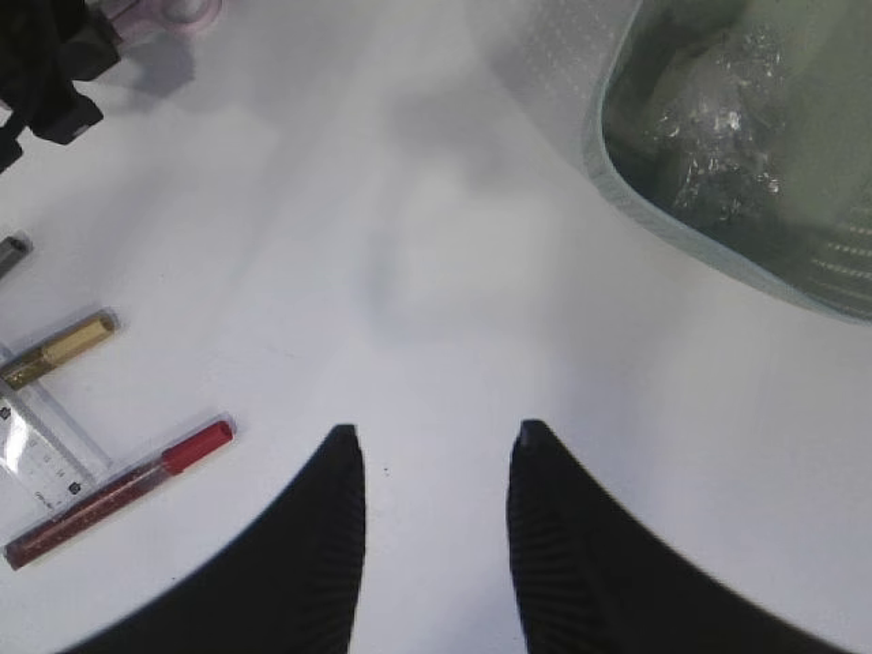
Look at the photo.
Input: Determine the lateral and vertical displacement of the end effector required to align it with the ruler in the tool frame. A rough figure will do.
Output: Left: 8 inches / down: 6 inches
Input: How far forward is the ruler, measured from the fingertips along where the gripper points? A rough figure will do.
Output: 7 inches
